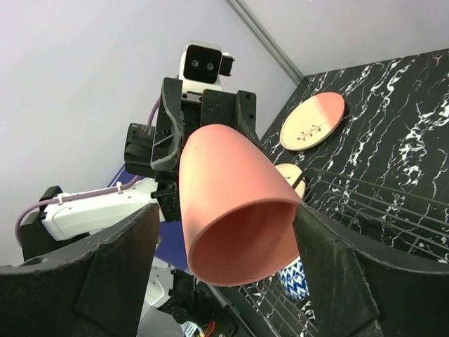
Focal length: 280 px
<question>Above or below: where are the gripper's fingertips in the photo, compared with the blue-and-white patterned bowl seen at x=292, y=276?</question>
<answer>Above</answer>
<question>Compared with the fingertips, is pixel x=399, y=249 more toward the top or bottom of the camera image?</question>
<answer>Bottom</answer>
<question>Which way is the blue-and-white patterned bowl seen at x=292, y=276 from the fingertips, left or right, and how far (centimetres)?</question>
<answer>Right: 10.4 cm</answer>
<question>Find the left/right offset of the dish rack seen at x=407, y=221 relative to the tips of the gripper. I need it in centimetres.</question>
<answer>Right: 30.0 cm</answer>
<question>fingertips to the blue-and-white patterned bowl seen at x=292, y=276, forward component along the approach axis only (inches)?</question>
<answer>2.7 in</answer>
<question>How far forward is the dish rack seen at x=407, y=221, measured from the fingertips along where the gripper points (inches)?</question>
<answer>5.6 in</answer>
